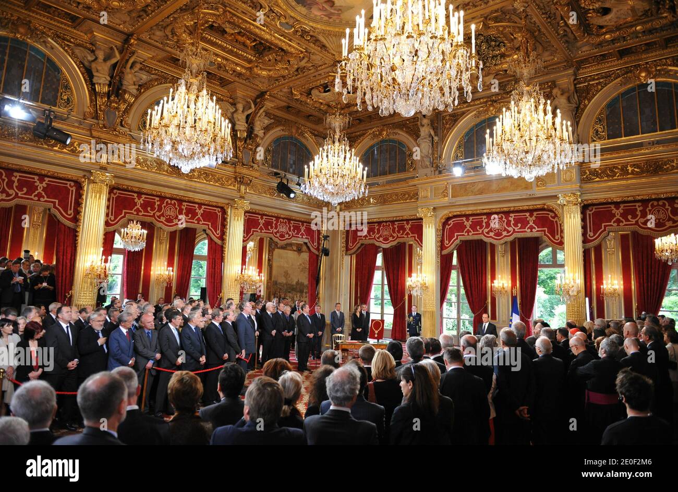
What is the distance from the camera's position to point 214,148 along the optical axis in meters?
7.36

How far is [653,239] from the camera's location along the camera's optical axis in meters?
11.1

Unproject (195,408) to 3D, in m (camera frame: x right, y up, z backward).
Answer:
(-0.86, -0.98, -2.52)

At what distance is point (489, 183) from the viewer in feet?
35.4

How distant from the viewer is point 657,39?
8.41 metres

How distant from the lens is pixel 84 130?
8797 millimetres

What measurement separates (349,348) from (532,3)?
304 inches

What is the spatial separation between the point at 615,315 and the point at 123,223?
42.3 ft

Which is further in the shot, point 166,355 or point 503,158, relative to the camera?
point 503,158

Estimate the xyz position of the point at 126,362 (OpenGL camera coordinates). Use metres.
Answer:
(-2.72, -1.49, -5.39)

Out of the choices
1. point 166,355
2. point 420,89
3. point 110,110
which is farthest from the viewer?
point 110,110

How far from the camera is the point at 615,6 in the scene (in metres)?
7.64

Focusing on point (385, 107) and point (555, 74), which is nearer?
point (385, 107)

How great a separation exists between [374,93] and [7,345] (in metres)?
4.97

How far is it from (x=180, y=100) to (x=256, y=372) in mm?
5552

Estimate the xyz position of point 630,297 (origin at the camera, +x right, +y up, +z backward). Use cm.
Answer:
(819, -144, -1182)

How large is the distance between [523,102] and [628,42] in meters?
3.60

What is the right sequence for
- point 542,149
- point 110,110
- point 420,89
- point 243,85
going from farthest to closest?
point 243,85
point 110,110
point 542,149
point 420,89

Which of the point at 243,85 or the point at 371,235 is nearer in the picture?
the point at 243,85

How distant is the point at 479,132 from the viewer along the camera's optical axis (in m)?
11.4

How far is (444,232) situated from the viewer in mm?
11766

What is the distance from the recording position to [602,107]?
9.64 meters

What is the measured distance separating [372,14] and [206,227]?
6371 mm
